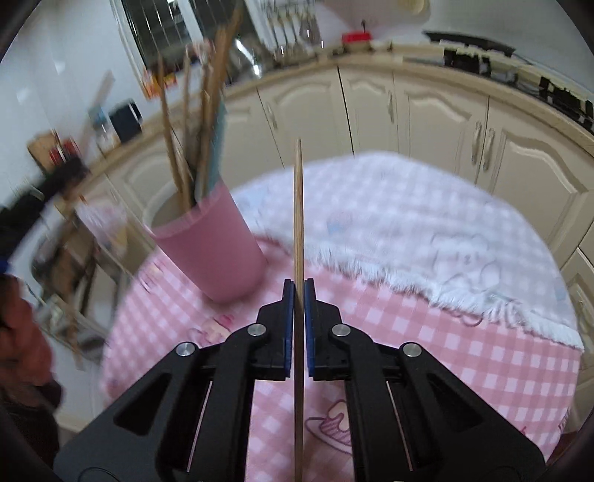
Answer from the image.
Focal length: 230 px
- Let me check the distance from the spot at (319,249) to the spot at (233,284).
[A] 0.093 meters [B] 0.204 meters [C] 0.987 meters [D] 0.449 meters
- [A]
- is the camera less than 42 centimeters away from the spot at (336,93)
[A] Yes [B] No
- [B]
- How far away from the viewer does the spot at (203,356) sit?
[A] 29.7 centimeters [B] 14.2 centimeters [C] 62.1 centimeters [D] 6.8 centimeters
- [D]
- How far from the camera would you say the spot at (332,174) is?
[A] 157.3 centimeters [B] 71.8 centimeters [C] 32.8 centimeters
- [C]
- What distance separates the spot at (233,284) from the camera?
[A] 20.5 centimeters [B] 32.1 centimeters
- [A]
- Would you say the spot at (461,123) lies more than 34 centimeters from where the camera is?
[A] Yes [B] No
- [A]
